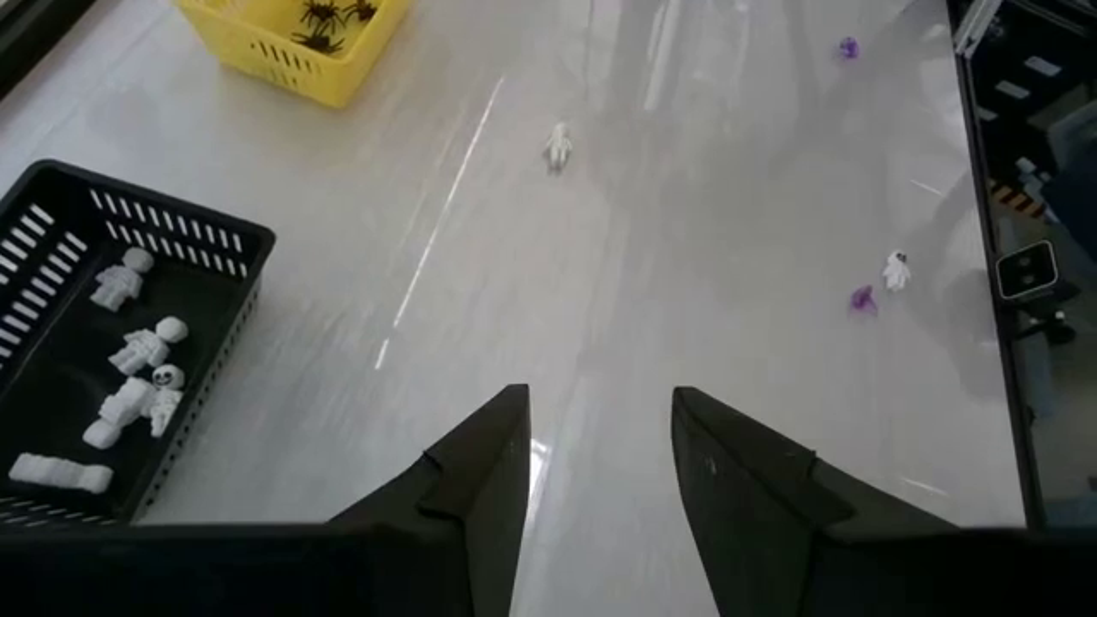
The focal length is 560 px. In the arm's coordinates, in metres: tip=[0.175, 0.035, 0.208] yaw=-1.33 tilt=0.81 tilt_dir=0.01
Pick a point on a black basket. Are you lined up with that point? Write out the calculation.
Black basket: pixel (77, 215)
Where the gripper would land if lowered straight down: (480, 510)
Error right in the picture: about -0.216 m
Error up in the picture: about 0.133 m
Picture right, in the arm's axes = (cos(yaw), sin(yaw)) = (cos(-1.33), sin(-1.33)) = (0.238, -0.971)
Picture up, in the arm's axes = (-sin(yaw), cos(yaw)) = (0.971, 0.238)
Move = error right * picture right + error up * picture up = -0.216 * (0.238, -0.971) + 0.133 * (0.971, 0.238) = (0.078, 0.241) m
New position = tip + move = (0.175, 0.035) + (0.078, 0.241) = (0.253, 0.276) m
Length of the move = sqrt(0.078^2 + 0.241^2) = 0.253 m
Lined up (within 0.02 m)? 0.253 >= 0.02, so no
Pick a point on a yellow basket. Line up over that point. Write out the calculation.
Yellow basket: pixel (245, 28)
Where the gripper would land if lowered straight down: (480, 510)
Error right in the picture: about -0.159 m
Error up in the picture: about 0.261 m
Picture right, in the arm's axes = (cos(yaw), sin(yaw)) = (cos(-1.33), sin(-1.33)) = (0.238, -0.971)
Picture up, in the arm's axes = (-sin(yaw), cos(yaw)) = (0.971, 0.238)
Move = error right * picture right + error up * picture up = -0.159 * (0.238, -0.971) + 0.261 * (0.971, 0.238) = (0.216, 0.217) m
New position = tip + move = (0.175, 0.035) + (0.216, 0.217) = (0.391, 0.252) m
Length of the move = sqrt(0.216^2 + 0.217^2) = 0.306 m
Lined up before the move (within 0.02 m)? 0.306 >= 0.02, so no
